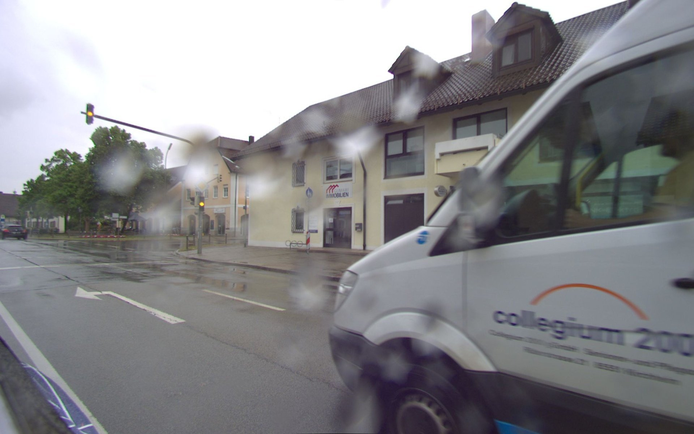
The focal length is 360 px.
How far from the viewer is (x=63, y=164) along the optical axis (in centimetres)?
6413

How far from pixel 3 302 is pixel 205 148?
46586 millimetres

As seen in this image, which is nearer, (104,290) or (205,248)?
(104,290)

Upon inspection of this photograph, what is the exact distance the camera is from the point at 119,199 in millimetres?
42713

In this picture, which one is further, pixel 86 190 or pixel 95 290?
pixel 86 190

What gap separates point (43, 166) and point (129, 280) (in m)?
72.0

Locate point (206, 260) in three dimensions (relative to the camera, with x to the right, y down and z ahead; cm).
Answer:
(-611, 196, 1635)

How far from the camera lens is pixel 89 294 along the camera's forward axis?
7.46m

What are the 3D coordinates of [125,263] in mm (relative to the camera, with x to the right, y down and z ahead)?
(-8466, 1834, 14134)

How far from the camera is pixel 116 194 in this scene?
42.1 metres

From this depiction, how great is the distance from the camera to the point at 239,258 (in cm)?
1679

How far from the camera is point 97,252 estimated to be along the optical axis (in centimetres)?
1951

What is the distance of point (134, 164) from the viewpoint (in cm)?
4343

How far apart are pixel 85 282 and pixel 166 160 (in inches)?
1463

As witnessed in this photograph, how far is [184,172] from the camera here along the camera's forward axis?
5201 centimetres

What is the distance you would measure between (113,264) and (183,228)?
1621 inches

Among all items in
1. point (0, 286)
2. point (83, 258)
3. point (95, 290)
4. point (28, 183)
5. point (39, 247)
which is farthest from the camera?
point (28, 183)

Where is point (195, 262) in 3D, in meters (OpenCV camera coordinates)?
(-6.58, 2.01, 16.16)

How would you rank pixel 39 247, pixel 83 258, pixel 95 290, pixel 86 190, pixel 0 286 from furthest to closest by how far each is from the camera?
pixel 86 190
pixel 39 247
pixel 83 258
pixel 0 286
pixel 95 290

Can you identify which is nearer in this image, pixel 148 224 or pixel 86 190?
pixel 86 190

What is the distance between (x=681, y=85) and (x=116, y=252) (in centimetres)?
2308

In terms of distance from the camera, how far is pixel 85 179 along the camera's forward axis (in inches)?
1741

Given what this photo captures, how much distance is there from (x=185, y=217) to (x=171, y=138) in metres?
36.1
